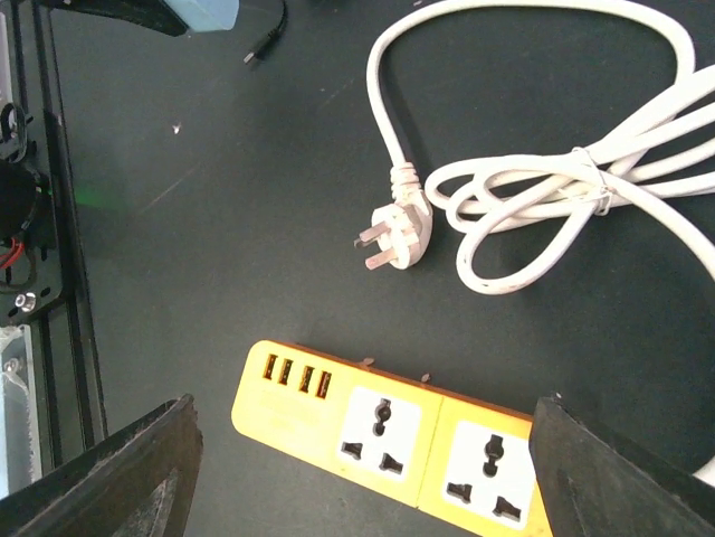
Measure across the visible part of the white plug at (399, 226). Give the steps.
Actual span ≈ 4.8 cm
Endpoints: (379, 266), (420, 187)
Apparent span = sqrt((420 - 379)^2 + (266 - 187)^2) = 89 px
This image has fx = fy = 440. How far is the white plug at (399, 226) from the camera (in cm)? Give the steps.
Distance from the camera = focal length * actual span / apparent span = 440 * 4.8 / 89 = 23.7 cm
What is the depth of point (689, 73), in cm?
21.1
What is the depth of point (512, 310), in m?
0.218
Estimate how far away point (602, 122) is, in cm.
22.6
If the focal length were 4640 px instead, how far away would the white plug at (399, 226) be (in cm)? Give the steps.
Distance from the camera = focal length * actual span / apparent span = 4640 * 4.8 / 89 = 250.2 cm
